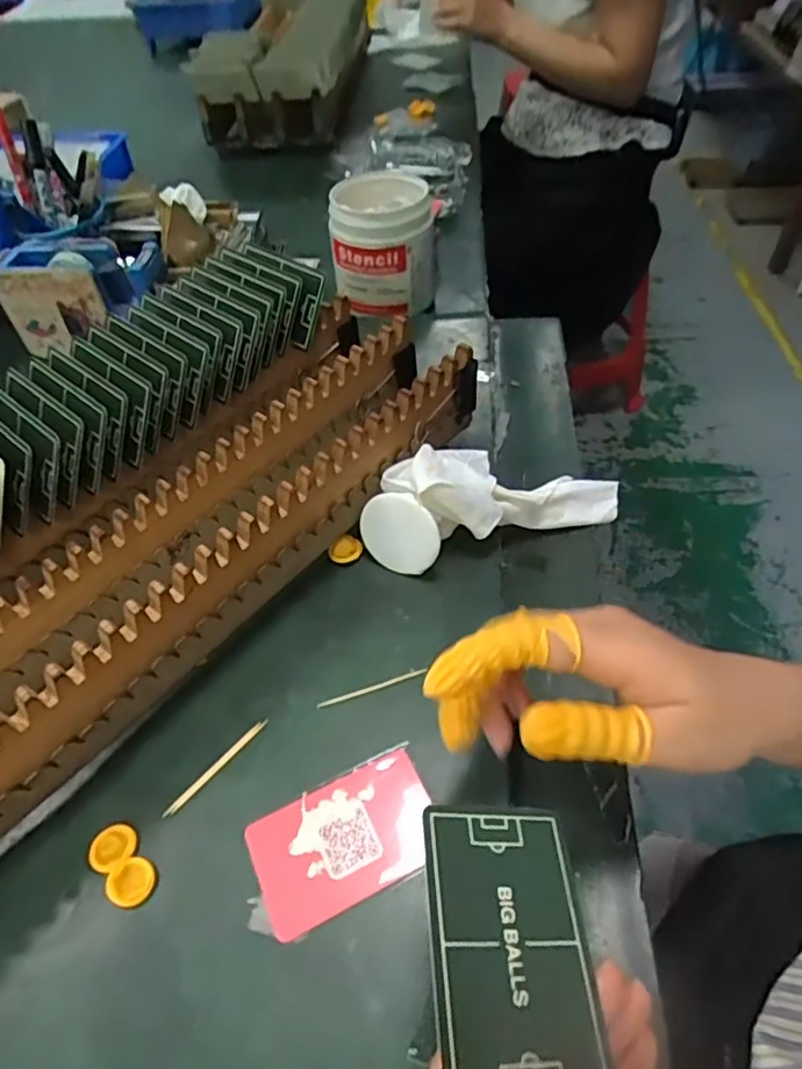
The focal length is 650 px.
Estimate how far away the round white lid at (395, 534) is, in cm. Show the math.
Opposite edges: (402, 493), (402, 575)
Real size ≈ 5.0 cm
Apparent size = 575 - 493 = 82 px
Depth = focal length × real size / apparent size = 650 × 5.0 / 82 = 39.6 cm
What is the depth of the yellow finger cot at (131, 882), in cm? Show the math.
Opposite edges: (131, 856), (131, 909)
Real size ≈ 2.4 cm
Apparent size = 909 - 856 = 53 px
Depth = focal length × real size / apparent size = 650 × 2.4 / 53 = 29.4 cm
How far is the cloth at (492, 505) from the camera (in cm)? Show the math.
Opposite edges: (380, 485), (617, 511)
Real size ≈ 15.3 cm
Apparent size = √((617 - 380)² + (511 - 485)²) = 238 px
Depth = focal length × real size / apparent size = 650 × 15.3 / 238 = 41.8 cm
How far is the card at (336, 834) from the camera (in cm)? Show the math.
Opposite edges: (259, 892), (430, 797)
Real size ≈ 9.2 cm
Apparent size = √((430 - 259)² + (892 - 797)²) = 196 px
Depth = focal length × real size / apparent size = 650 × 9.2 / 196 = 30.5 cm
